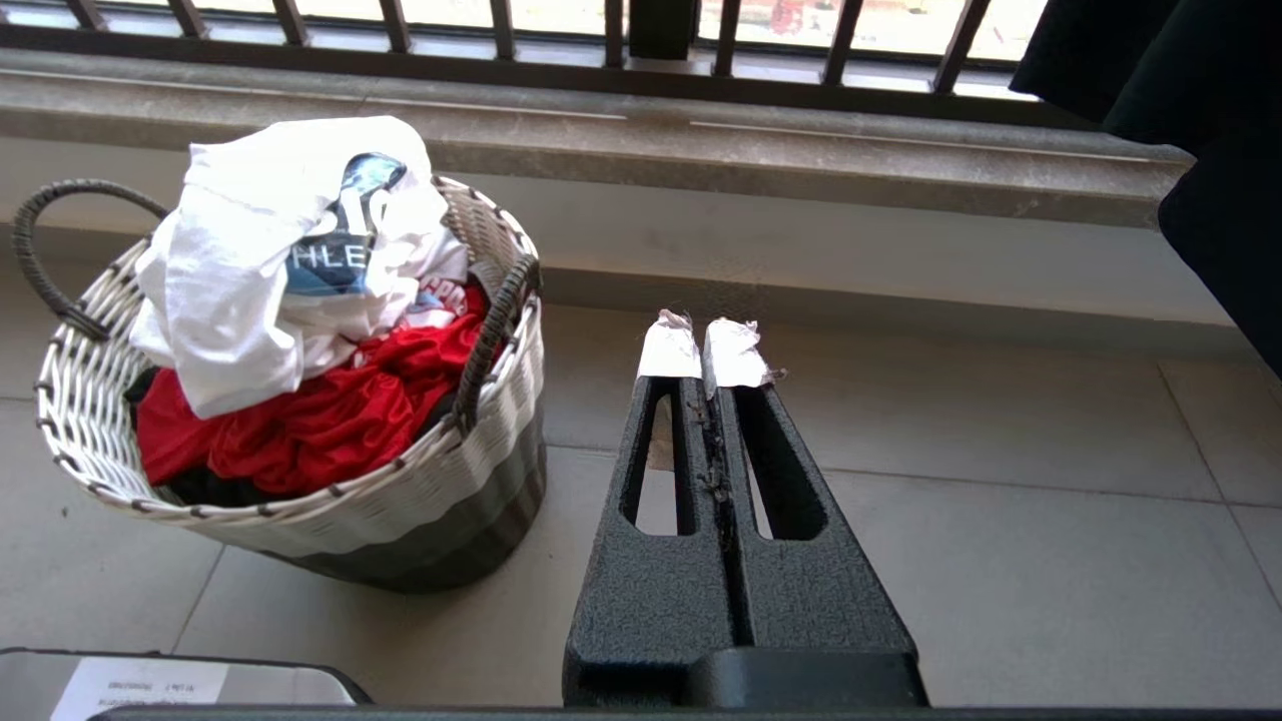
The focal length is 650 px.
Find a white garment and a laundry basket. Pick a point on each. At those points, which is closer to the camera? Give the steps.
White garment: at (233, 326), depth ≈ 37.9 cm
Laundry basket: at (416, 527), depth ≈ 51.6 cm
Comparison: 37.9 < 51.6
Closer to the camera: white garment
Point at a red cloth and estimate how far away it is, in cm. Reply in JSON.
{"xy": [304, 442], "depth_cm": 43.0}
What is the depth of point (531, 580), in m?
0.727
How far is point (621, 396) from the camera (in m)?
0.878
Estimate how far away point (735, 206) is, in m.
0.814
